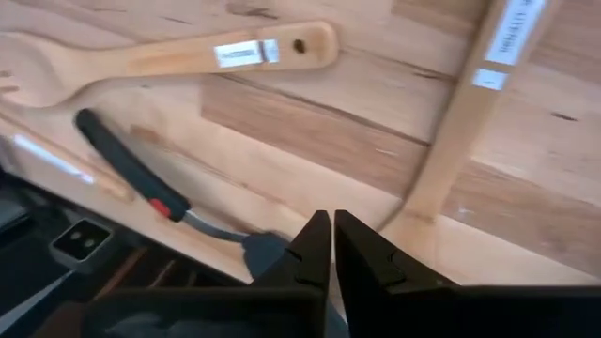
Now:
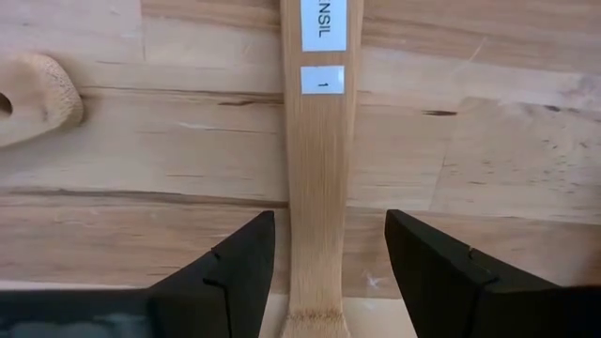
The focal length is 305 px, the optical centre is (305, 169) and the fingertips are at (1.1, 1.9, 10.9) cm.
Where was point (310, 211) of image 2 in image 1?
[444, 153]
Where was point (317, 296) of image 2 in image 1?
[425, 206]
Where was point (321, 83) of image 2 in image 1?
[488, 81]
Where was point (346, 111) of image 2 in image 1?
[496, 101]
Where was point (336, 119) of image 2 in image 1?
[487, 105]
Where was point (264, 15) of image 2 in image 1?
[468, 28]
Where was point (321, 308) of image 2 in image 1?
[424, 214]
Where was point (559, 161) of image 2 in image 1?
out of view
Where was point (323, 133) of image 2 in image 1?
[474, 111]
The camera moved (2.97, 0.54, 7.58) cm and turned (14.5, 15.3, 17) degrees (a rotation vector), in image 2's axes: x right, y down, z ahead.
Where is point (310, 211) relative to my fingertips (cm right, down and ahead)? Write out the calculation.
In image 1: (444, 153)
Lens distortion: small
Without the rotation = (444, 153) rotated by (-14.5, -15.3, -17) degrees = (357, 203)
Shift in x = 357 - 310 = 47 px
Pixels from centre = 357 - 305 = 52 px
Depth = (focal length * move right - pixels from centre * move ahead) / shift = (305 * 2.97 - 52 * 7.58) / 47 = (905.85 - 394.16) / 47 = 511.69 / 47 = 10.9 cm
Right of the camera = (x - centre x) * depth / focal length = (310 - 305) * 10.9 / 305 = 0.2 cm
Down from the camera = (y - centre y) * depth / focal length = (211 - 169) * 10.9 / 305 = 1.5 cm
From the fingertips = (right, down, depth) - fingertips = (0.2, 1.5, 10.9) - (1.1, 1.9, 10.9) = (-0.9, -0.4, 0.0) cm
Between the fingers? yes
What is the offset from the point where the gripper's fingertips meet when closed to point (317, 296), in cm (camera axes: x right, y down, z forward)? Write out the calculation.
In image 1: (425, 206)
Lens distortion: small
Without the rotation = (425, 206) rotated by (-14.5, -15.3, -17) degrees = (359, 257)
Shift in x = 359 - 317 = 42 px
Pixels from centre = 359 - 305 = 54 px
Depth = (focal length * move right - pixels from centre * move ahead) / shift = (305 * 2.97 - 54 * 7.58) / 42 = (905.85 - 409.32) / 42 = 496.53 / 42 = 11.8 cm
Right of the camera = (x - centre x) * depth / focal length = (317 - 305) * 11.8 / 305 = 0.5 cm
Down from the camera = (y - centre y) * depth / focal length = (296 - 169) * 11.8 / 305 = 4.9 cm
From the fingertips = (right, down, depth) - fingertips = (0.5, 4.9, 11.8) - (1.1, 1.9, 10.9) = (-0.6, 3.0, 0.9) cm
Between the fingers? no
